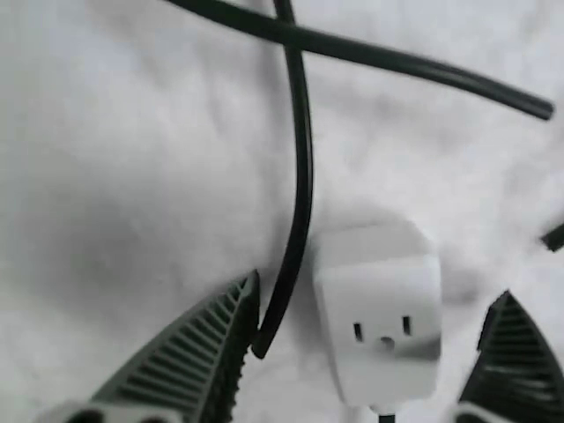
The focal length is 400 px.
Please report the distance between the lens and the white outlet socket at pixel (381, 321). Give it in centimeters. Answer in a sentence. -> The distance between the lens and the white outlet socket at pixel (381, 321) is 9.8 centimeters.
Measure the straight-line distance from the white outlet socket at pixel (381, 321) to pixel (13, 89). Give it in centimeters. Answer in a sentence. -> The actual distance between the white outlet socket at pixel (381, 321) and pixel (13, 89) is close to 10.8 centimeters.
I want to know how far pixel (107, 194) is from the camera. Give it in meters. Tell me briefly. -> Pixel (107, 194) has a depth from the camera of 0.109 meters.
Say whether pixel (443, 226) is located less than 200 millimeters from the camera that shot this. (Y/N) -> Y
